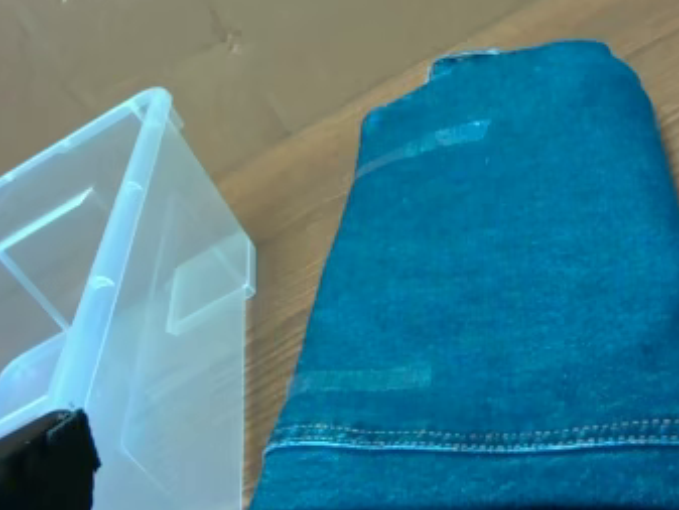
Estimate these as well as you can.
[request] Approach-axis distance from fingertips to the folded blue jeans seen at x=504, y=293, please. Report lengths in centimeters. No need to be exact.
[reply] 17cm
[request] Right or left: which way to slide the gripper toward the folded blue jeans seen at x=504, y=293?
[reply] right
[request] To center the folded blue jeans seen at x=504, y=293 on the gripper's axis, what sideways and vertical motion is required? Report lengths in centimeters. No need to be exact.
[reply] right: 4cm, then down: 8cm
